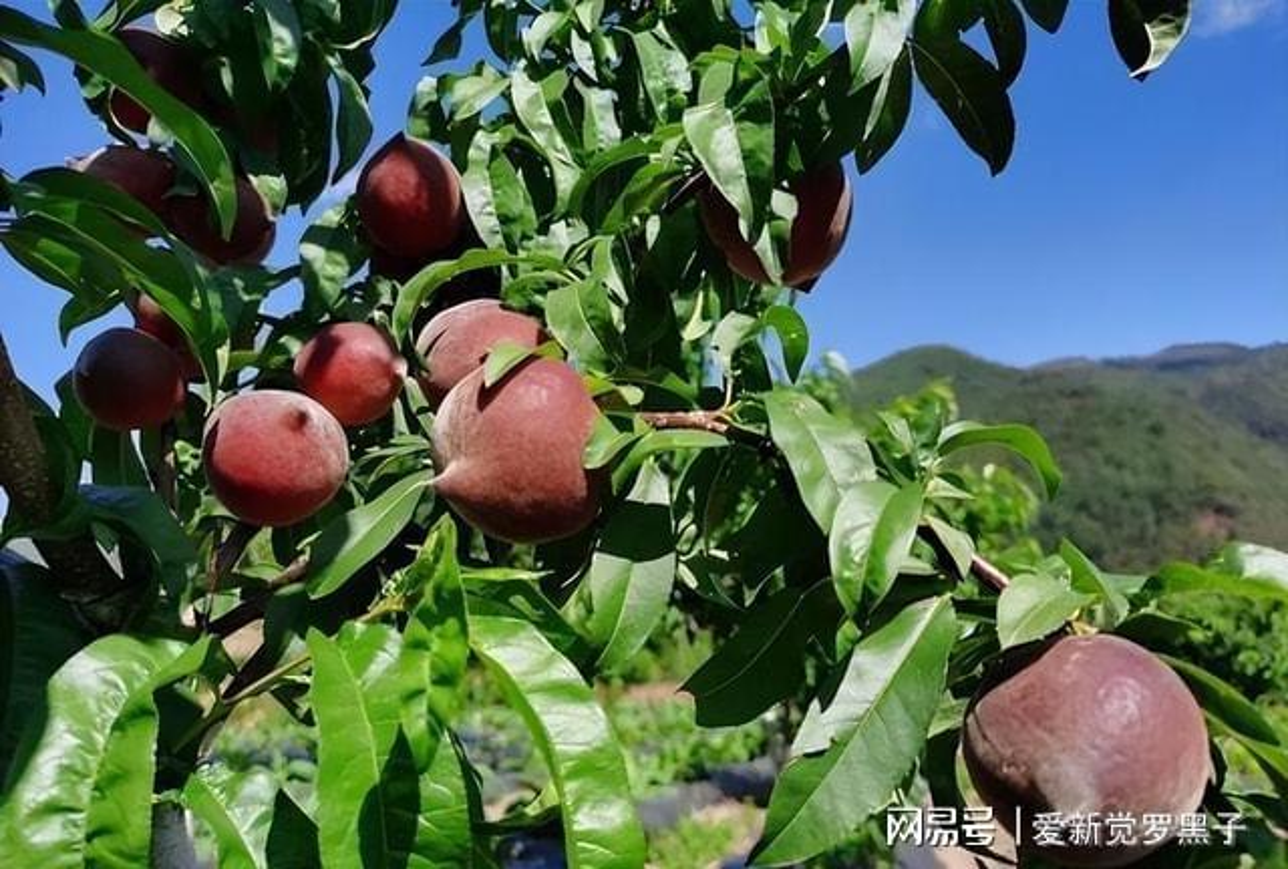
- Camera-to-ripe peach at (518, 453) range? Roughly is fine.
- 69 cm.
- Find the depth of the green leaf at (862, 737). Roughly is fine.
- 64 cm.
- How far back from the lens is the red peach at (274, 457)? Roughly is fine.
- 75 cm.
